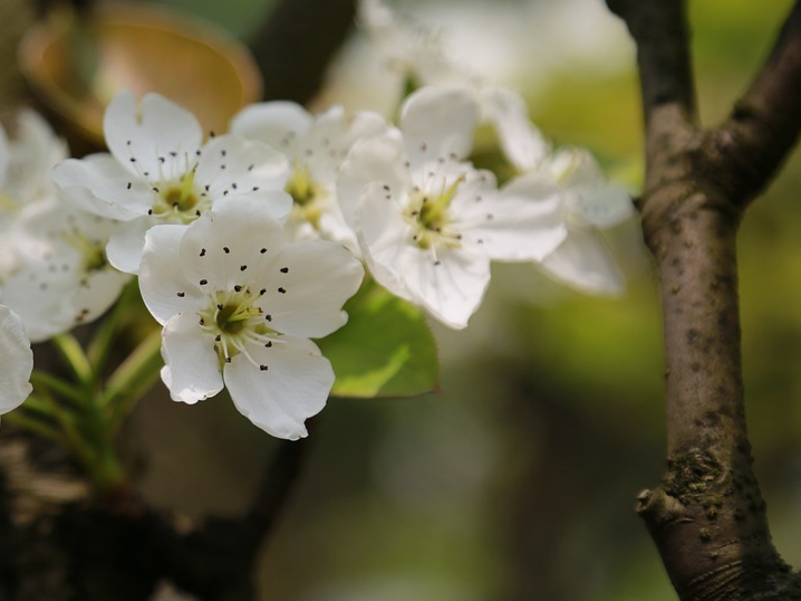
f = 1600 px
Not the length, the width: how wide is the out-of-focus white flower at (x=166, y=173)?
Just about 1.3in.
